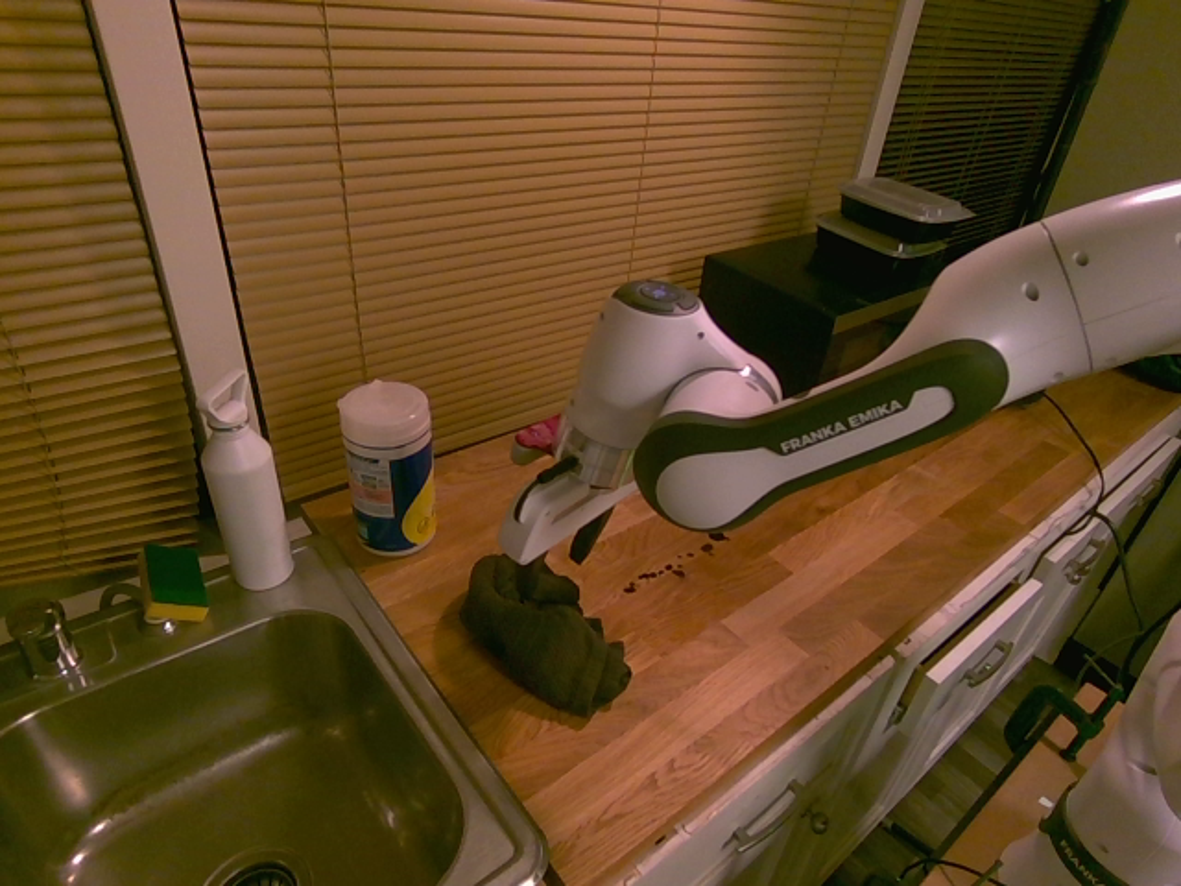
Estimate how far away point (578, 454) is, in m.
0.652
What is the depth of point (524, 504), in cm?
62.9
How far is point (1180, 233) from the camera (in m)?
0.434
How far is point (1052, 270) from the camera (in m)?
0.466
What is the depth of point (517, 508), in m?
0.647
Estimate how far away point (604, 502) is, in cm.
73.5
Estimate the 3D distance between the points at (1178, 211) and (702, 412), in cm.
30.9
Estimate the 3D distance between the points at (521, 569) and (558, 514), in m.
0.107
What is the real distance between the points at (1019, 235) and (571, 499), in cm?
39.5
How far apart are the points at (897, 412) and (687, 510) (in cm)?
15.8
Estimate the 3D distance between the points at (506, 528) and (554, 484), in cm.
6.0
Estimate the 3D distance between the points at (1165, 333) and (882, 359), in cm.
16.6
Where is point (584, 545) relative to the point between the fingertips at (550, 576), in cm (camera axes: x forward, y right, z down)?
1.1, 3.6, -3.3
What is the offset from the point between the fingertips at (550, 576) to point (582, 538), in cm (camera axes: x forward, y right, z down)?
0.9, 3.4, -4.1
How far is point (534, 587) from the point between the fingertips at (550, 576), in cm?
5.7
